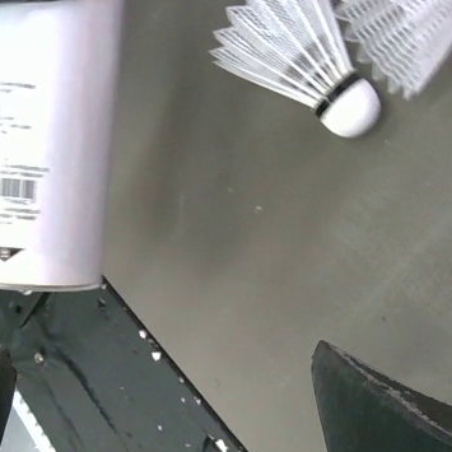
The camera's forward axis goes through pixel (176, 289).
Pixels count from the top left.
Input: Please provide the x, y, z coordinates, in centimetres, of the shuttlecock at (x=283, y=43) in a frame centered at the closed fingertips of the gripper and aligned with the camera (x right, y down, z forward).
Output: (5.2, -13.1, 7.4)
Input: From the spot where the gripper fingertips meet, where is the white tube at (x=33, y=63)? I want three numbers in centimetres, along the camera axes x right, y down, z forward.
Output: (-4.9, -10.3, 3.3)
